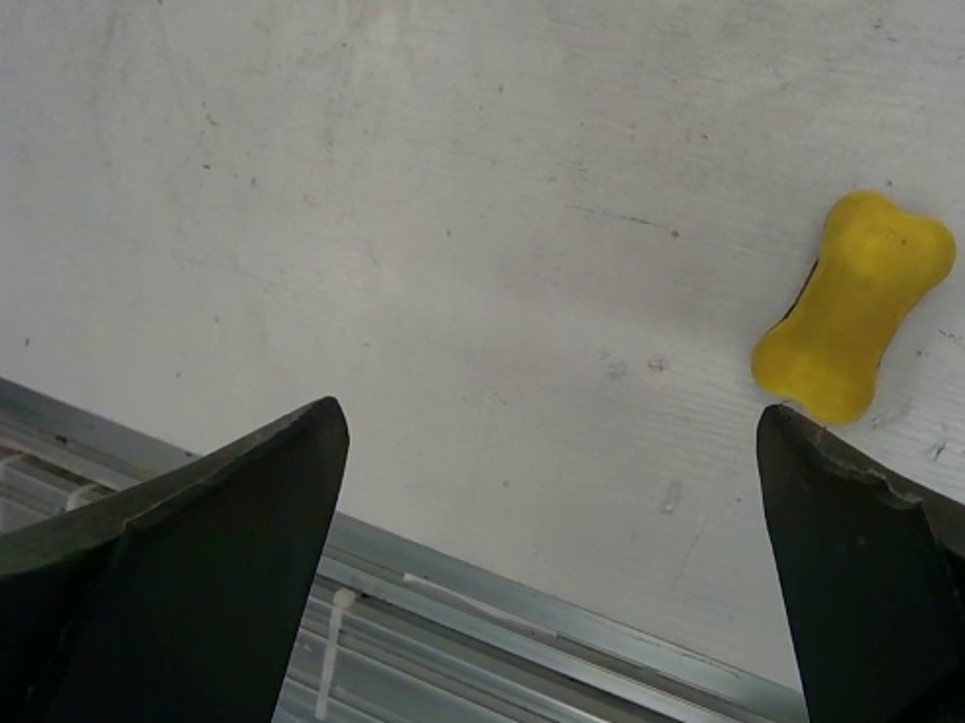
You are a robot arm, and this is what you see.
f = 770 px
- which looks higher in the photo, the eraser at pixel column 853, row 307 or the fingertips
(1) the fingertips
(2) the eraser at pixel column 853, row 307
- (2) the eraser at pixel column 853, row 307
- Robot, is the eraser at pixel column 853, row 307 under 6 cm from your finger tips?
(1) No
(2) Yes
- (1) No
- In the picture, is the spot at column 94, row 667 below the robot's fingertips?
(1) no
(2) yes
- (2) yes
